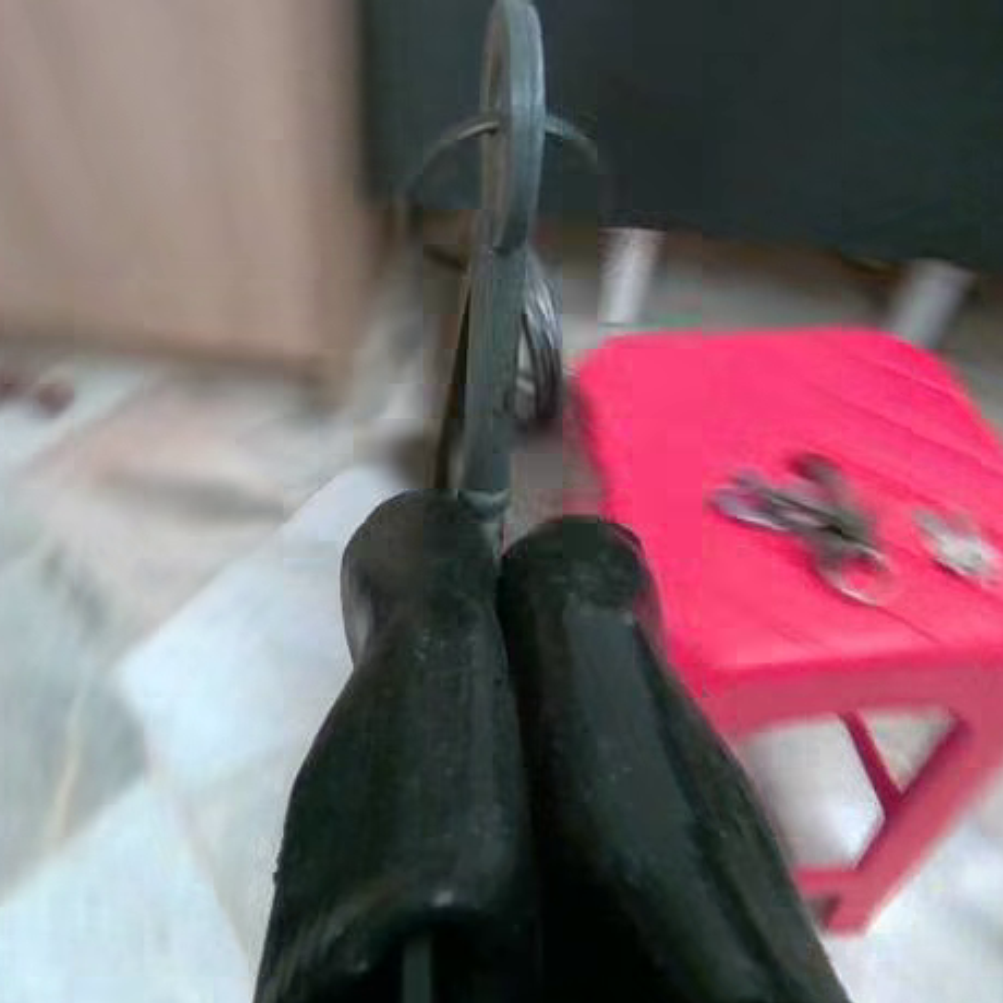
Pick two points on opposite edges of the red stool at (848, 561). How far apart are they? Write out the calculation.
True size ~ 34.2 cm
Edge pixels: (719, 336), (979, 788)
Apparent size = sqrt((979 - 719)**2 + (788 - 336)**2) = 521 px
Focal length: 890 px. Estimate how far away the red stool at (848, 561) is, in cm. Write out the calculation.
Distance from the camera = focal length * true size / apparent size = 890 * 34.2 / 521 = 58.4 cm
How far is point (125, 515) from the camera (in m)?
1.05
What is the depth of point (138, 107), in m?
0.88
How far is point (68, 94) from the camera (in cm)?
88.2
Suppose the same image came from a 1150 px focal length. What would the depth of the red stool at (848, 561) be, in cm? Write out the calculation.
Distance from the camera = focal length * true size / apparent size = 1150 * 34.2 / 521 = 75.5 cm
